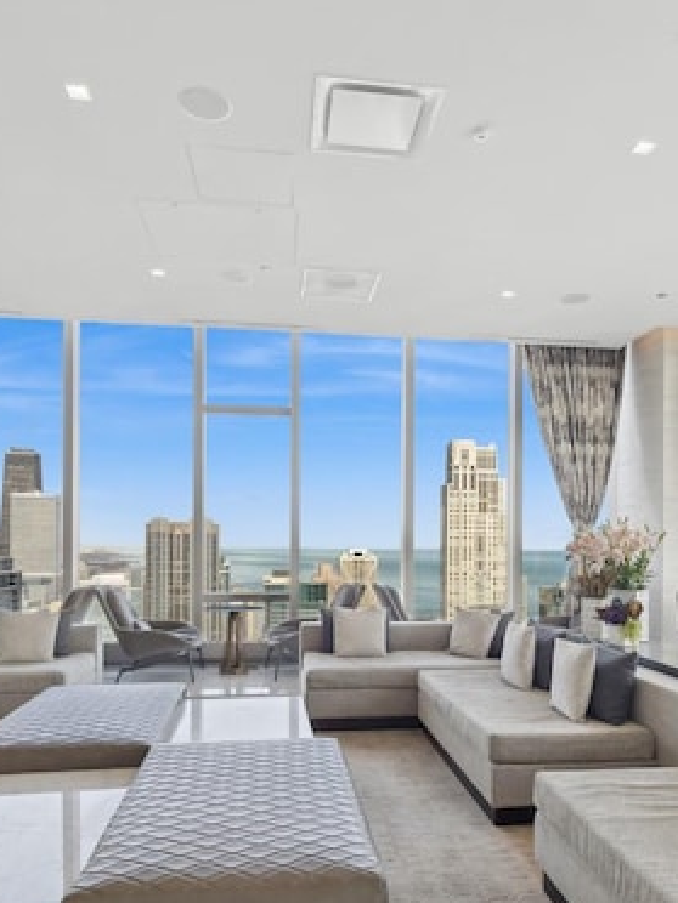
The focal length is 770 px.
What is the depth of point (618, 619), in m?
4.578
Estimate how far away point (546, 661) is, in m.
4.656
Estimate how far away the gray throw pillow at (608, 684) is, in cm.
382.0
